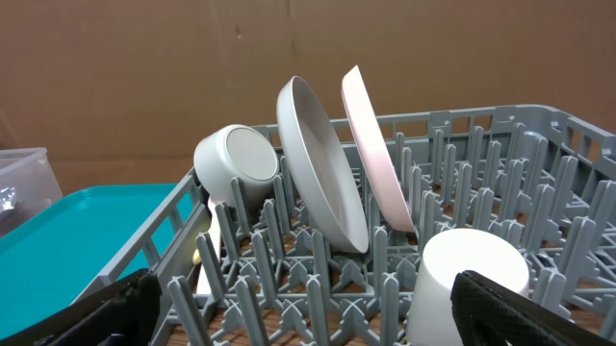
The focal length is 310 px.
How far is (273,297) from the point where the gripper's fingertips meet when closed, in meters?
0.220

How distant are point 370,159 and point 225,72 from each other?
0.437 m

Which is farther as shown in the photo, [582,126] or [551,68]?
[551,68]

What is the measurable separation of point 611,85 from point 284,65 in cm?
53.3

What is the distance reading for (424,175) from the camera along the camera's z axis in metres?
0.486

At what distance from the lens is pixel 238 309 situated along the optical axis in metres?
0.274

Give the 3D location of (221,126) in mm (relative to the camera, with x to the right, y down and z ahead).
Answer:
(-177, -96, 663)

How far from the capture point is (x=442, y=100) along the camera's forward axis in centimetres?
54.8

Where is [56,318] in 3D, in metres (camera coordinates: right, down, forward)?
(-0.050, 0.030, 0.062)

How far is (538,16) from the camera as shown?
0.469 metres

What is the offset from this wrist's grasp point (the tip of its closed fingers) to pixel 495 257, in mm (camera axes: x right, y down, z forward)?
(113, 16, 90)

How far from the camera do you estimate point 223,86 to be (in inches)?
24.41

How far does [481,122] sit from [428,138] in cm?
8.1

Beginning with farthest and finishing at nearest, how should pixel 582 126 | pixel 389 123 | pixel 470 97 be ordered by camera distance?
pixel 470 97
pixel 389 123
pixel 582 126

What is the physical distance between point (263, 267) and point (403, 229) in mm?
131

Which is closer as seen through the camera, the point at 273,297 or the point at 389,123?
the point at 273,297

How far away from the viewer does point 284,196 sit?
40.2 cm

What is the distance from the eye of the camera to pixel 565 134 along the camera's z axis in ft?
1.329

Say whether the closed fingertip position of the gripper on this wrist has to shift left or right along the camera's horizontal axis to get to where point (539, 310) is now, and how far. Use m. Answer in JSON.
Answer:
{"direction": "right", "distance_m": 0.050}

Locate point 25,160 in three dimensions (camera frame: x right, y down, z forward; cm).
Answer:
(-46.2, -1.9, 51.1)

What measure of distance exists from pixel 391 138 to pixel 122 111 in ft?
1.939

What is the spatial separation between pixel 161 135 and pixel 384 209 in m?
0.597

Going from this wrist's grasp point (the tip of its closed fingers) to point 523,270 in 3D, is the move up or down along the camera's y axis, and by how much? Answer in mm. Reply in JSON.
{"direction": "down", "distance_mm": 21}

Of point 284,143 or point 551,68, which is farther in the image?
point 551,68

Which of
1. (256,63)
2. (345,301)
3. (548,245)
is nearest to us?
(345,301)

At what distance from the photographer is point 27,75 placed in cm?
71.2

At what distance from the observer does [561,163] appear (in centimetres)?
33.6
